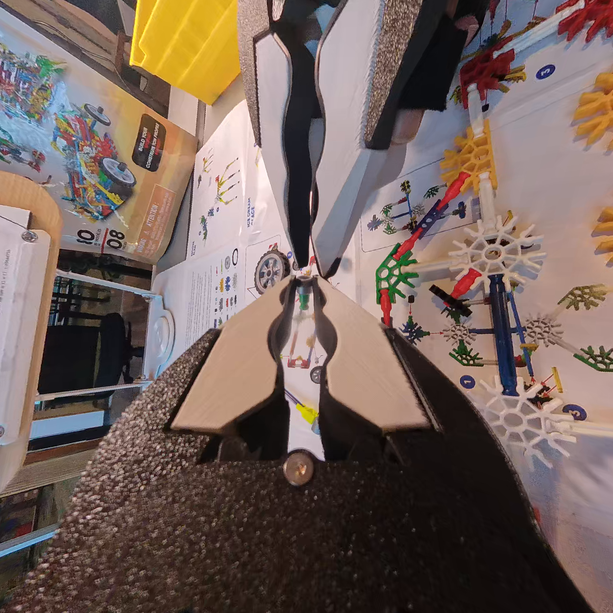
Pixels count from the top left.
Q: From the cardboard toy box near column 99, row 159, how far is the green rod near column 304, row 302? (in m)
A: 0.392m.
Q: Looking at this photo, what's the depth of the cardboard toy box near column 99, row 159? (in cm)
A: 34.6cm.
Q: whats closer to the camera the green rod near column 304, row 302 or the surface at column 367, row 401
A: The surface at column 367, row 401.
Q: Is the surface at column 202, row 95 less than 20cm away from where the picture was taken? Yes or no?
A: No.
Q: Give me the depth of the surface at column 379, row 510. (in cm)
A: 4.6cm.
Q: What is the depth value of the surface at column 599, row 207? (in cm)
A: 10.9cm.
